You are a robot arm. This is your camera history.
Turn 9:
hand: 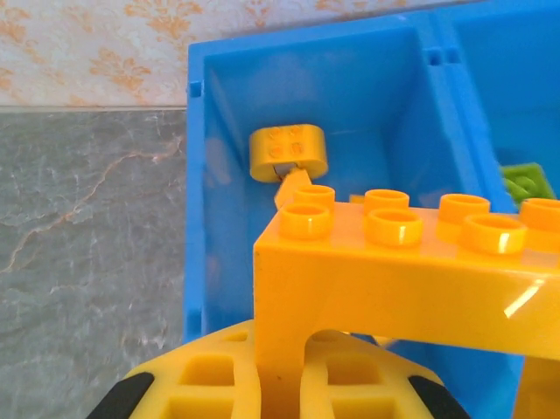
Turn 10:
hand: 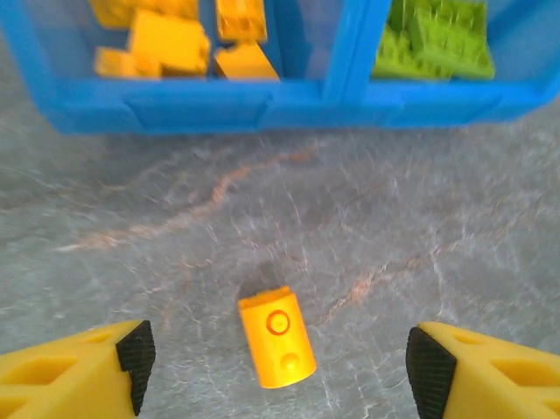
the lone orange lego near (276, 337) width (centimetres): 3.2
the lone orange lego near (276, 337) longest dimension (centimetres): 5.0
